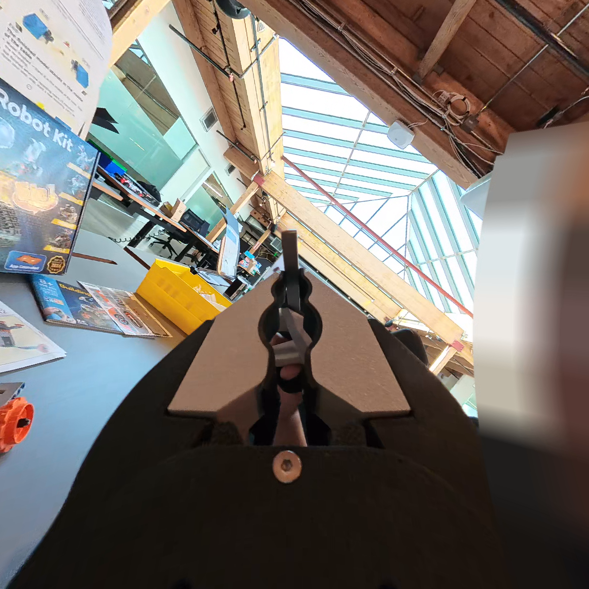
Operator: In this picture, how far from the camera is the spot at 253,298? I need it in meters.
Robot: Approximately 0.11m.
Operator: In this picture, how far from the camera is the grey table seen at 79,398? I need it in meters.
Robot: Approximately 0.28m.
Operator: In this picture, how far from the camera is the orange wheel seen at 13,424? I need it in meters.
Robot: Approximately 0.19m.
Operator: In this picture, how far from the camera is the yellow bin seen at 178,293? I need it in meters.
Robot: Approximately 0.63m.
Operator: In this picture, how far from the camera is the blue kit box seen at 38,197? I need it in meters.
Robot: Approximately 0.35m.
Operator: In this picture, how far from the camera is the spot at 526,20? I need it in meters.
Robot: Approximately 1.54m.
